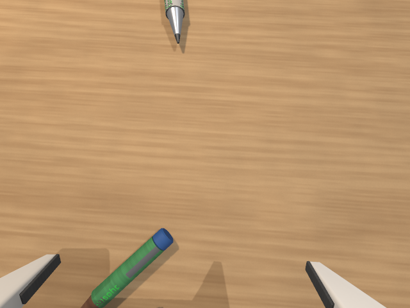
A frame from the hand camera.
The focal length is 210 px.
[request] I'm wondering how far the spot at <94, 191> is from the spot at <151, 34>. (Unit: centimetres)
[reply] Approx. 15.5 cm.
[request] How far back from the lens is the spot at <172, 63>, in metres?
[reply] Approx. 0.198 m.
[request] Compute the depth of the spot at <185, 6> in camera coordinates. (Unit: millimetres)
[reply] Approx. 210 mm.
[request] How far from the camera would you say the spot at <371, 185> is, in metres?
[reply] Approx. 0.173 m.
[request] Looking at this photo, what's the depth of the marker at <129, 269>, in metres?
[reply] Approx. 0.150 m.
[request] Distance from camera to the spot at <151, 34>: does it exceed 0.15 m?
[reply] Yes.
